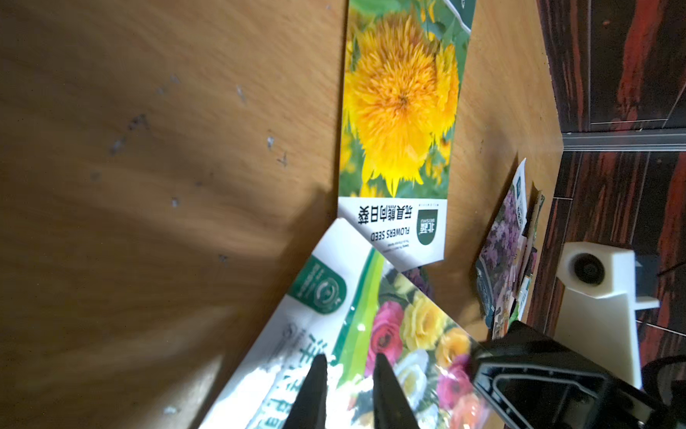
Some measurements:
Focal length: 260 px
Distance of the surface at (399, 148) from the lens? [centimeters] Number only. 14.4
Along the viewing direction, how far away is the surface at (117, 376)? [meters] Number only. 0.070
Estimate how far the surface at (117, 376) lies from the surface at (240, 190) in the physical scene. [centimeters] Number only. 5.8
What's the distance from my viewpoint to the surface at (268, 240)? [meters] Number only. 0.096
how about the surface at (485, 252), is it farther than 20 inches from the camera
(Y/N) N.
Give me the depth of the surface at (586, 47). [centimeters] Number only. 36.0
